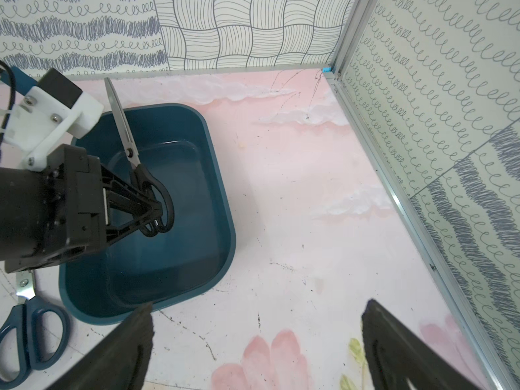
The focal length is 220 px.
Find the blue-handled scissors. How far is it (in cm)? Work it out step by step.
Location: (25, 314)
Edge pixels: (3, 325), (64, 348)
Apparent size = sqrt((64 - 3)^2 + (348 - 325)^2) = 65 px
True size: about 7.0 cm
Distance = focal length * true size / apparent size = 220 * 7.0 / 65 = 23.7 cm
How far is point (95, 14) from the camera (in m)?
0.37
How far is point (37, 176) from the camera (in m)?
0.14
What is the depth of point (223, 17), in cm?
41.5
